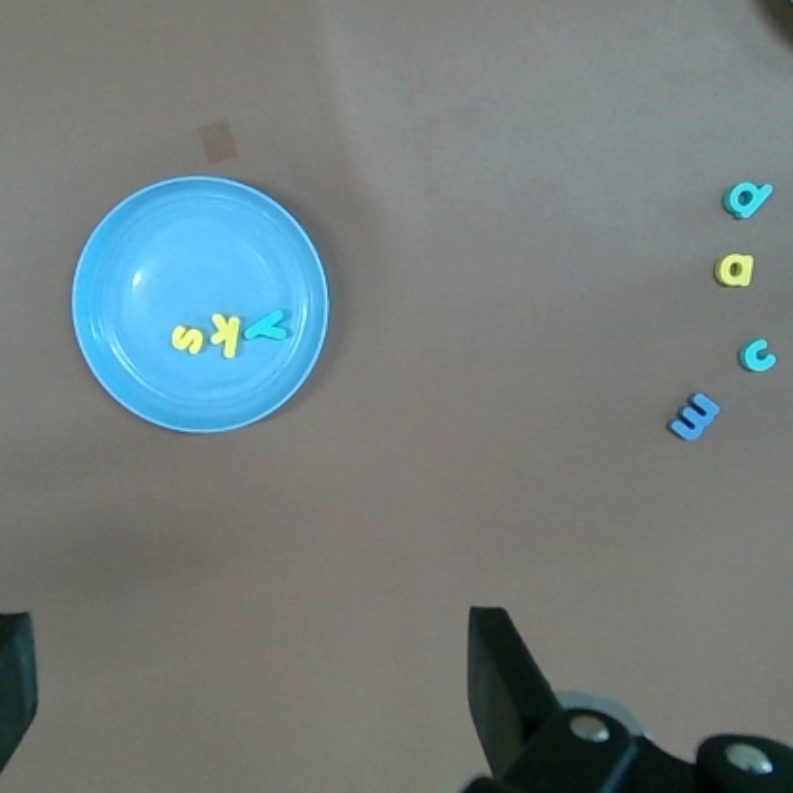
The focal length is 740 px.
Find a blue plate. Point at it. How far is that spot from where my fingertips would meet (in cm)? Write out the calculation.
Where the fingertips would meet: at (255, 624), depth: about 16.4 cm
Blue plate: at (195, 252), depth: about 58.2 cm
Ahead = object depth - fingertip depth = 58.2 - 16.4 = 41.8 cm
Right of the fingertips: about -7.3 cm
Down from the fingertips: about -13.7 cm
Total distance = sqrt(ahead^2 + right^2 + down^2) = sqrt(41.8^2 + (-7.3)^2 + (-13.7)^2) = 44.6 cm
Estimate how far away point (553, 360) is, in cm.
58.9
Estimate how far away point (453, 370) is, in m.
0.592
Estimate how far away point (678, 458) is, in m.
0.595
